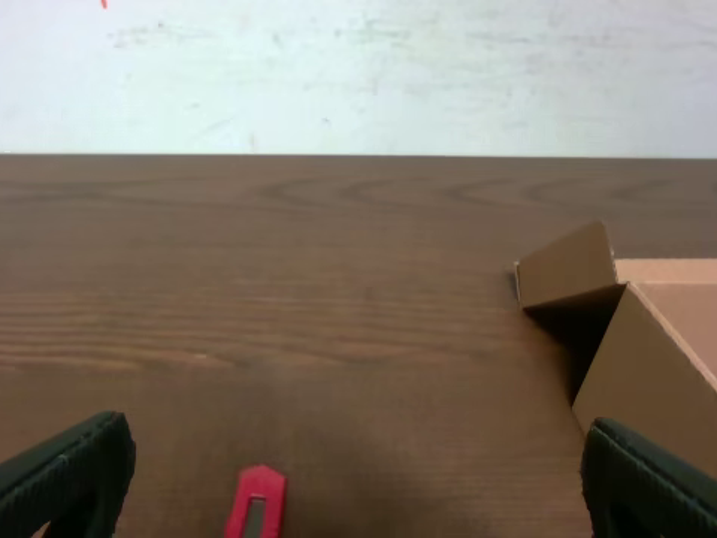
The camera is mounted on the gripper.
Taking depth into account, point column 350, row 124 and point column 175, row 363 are 36.2 cm apart.
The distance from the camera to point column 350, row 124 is 57.4 cm.
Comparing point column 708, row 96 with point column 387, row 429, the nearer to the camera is point column 387, row 429.
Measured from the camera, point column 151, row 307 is 36.5 cm away.
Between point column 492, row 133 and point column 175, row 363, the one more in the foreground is point column 175, row 363.
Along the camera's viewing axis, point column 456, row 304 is 38.3 cm out.
